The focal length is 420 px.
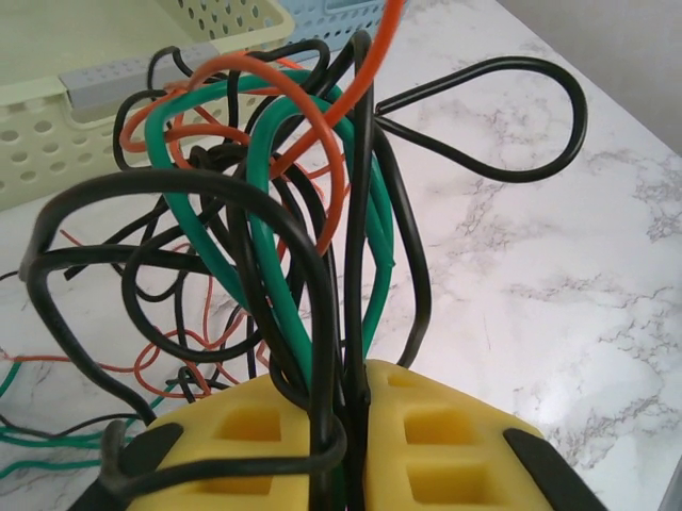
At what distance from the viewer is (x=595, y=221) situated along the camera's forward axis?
38.2 cm

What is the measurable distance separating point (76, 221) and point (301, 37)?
225 mm

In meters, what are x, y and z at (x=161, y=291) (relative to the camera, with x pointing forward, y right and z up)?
(0.235, -0.101, -0.021)

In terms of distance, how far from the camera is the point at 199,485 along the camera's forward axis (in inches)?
2.14

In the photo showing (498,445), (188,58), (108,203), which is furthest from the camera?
(108,203)

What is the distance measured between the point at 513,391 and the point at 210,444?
25.2cm

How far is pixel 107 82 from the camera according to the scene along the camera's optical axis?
7.62 inches

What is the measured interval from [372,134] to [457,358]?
227 mm

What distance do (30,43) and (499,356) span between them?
15.42 inches

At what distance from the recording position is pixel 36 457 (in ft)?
0.60

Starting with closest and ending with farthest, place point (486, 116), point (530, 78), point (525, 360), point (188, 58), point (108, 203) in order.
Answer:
point (188, 58) < point (108, 203) < point (525, 360) < point (486, 116) < point (530, 78)

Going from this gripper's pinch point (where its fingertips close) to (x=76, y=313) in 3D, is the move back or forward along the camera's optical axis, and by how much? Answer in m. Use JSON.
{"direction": "forward", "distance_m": 0.121}

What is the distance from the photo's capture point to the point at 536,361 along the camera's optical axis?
11.18 inches

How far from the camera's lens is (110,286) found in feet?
0.75

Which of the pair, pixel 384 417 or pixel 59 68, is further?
pixel 59 68

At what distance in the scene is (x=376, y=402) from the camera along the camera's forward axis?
0.239 feet

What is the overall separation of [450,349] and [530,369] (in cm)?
6.0

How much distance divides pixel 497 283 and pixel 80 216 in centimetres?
28.2

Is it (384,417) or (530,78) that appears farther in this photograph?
(530,78)

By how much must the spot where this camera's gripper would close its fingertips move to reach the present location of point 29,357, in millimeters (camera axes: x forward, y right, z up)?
(104, -152, -20)

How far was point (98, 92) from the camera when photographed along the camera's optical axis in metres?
0.19

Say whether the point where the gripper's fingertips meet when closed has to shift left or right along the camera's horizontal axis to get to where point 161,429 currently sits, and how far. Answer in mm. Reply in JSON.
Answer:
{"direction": "left", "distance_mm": 29}

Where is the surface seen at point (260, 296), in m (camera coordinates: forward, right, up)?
(0.069, -0.013, -0.007)

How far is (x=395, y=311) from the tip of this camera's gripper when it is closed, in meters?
0.18

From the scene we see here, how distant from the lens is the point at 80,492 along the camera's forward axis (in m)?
0.18

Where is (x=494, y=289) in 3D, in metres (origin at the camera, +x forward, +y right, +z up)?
(0.306, 0.115, -0.025)

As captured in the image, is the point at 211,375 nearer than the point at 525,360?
Yes
